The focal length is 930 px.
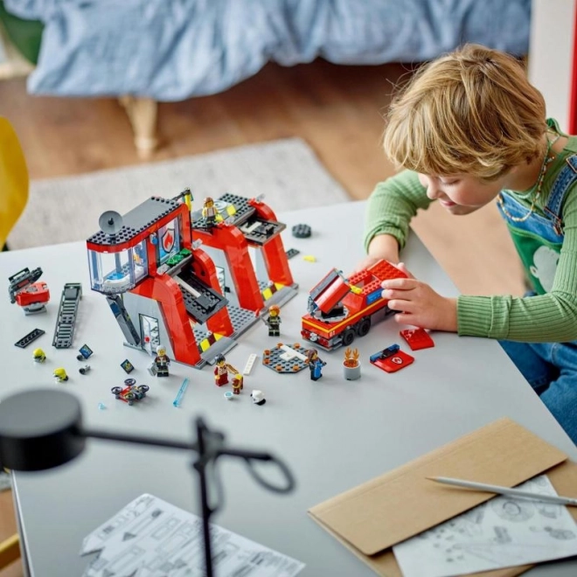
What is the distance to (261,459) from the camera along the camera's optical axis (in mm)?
625

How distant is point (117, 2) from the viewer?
2934mm

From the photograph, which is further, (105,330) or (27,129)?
(27,129)

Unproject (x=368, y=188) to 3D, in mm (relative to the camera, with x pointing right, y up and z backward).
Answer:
(239, 299, -2779)

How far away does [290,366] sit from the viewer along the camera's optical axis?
3.95ft

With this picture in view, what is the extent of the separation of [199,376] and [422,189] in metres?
0.54

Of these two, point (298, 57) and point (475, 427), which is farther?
point (298, 57)

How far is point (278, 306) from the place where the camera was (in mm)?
1328

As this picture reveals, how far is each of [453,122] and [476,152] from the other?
0.05 m

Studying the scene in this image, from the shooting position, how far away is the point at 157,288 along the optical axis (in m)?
1.18

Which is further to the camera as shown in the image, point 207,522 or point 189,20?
point 189,20

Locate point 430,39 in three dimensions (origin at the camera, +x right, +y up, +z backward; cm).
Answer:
(46, 80, -299)

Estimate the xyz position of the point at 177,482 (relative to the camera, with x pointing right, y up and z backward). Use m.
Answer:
(-0.12, -0.21, -1.03)

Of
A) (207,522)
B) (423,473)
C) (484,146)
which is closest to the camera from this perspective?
(207,522)

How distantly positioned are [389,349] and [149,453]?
0.35 m

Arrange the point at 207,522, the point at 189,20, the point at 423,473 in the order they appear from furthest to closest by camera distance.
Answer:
the point at 189,20
the point at 423,473
the point at 207,522

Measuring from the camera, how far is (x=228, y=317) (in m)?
1.27

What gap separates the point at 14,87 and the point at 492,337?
2655 mm

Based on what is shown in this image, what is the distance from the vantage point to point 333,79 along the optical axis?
136 inches

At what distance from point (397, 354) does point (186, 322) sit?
0.92 feet

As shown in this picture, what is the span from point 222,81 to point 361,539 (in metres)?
2.20

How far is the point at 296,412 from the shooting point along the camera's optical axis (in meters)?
1.13

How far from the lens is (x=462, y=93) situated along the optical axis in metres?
1.23
